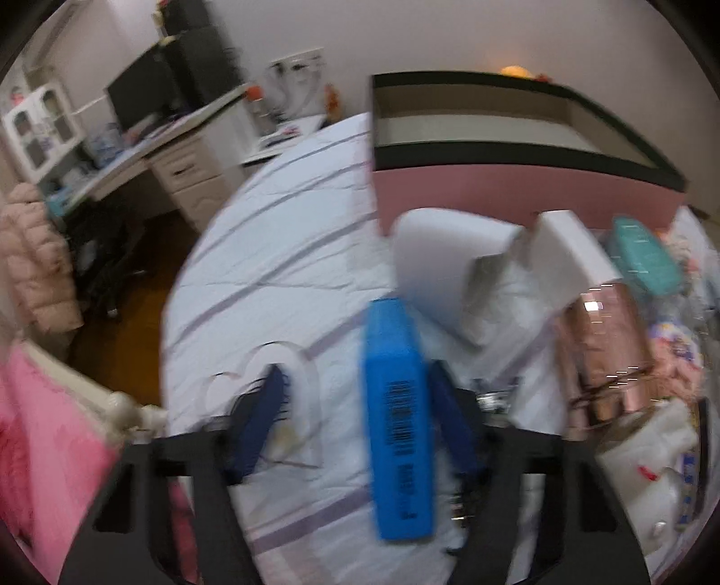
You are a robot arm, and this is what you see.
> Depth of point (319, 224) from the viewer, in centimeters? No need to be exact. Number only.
18
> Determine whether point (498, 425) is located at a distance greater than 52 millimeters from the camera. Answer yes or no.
Yes.
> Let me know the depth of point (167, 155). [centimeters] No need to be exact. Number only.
78
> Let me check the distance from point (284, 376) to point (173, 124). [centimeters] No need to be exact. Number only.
120
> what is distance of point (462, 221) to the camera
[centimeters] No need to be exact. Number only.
10
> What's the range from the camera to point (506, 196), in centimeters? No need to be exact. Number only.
13
